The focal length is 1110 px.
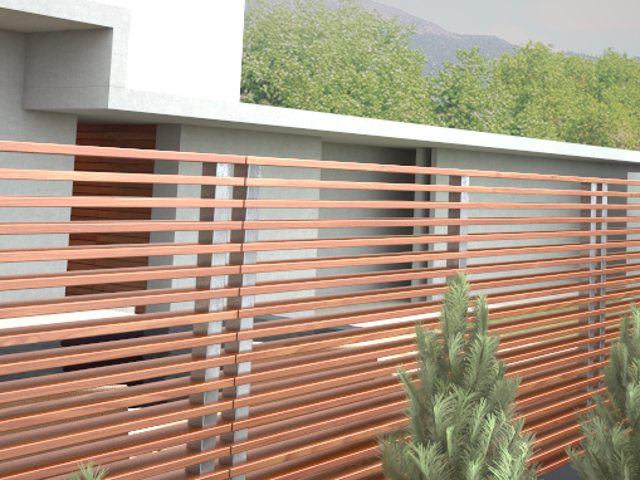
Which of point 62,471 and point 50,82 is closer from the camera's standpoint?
point 62,471

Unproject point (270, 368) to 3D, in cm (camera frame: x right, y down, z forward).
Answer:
(-20, 52, 470)

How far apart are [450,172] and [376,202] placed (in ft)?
2.28

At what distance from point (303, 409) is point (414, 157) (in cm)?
1882

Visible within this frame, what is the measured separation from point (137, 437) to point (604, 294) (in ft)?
13.7

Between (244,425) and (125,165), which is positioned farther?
(125,165)

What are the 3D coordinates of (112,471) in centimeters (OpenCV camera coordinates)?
(-71, 79, 407)

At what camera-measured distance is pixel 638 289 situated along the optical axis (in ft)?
26.2

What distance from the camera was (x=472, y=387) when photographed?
14.0ft

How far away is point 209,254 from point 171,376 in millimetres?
5357

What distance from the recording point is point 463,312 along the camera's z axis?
428 centimetres

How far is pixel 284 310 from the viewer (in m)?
4.68

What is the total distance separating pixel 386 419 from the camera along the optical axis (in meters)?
5.49

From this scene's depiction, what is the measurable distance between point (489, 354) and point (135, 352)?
4.23ft

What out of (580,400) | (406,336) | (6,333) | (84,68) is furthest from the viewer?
(84,68)

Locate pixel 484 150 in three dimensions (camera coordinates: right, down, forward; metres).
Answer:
(3.23, -1.75, 21.71)

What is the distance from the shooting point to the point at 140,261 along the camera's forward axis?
17.3 m

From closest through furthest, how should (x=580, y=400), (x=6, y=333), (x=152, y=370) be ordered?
(x=6, y=333) → (x=152, y=370) → (x=580, y=400)

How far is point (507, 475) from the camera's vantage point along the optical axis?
13.8ft

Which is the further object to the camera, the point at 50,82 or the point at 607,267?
the point at 50,82

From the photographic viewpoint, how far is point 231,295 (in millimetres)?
4412

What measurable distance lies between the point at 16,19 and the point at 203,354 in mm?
8781

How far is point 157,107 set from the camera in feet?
43.2
